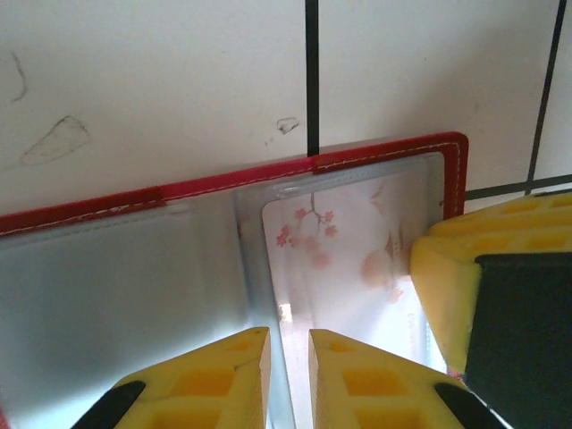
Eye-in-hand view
What is the depth value of the tiles near (x=180, y=80)? [centimeters] A rough figure will do.
9
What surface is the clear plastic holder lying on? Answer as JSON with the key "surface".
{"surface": "white tiles with dark grout lines"}
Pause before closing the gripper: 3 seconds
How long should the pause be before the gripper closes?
3 seconds
Guess how far the spot at pixel (x=177, y=162) is from the lens. [centimeters] A rough figure will do.
9
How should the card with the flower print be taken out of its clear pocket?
Slide it out gently without bending it
If I'm looking through this camera, how far away is the card holder near (x=384, y=150)? [centimeters] A rough figure will do.
11
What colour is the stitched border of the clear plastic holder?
Red
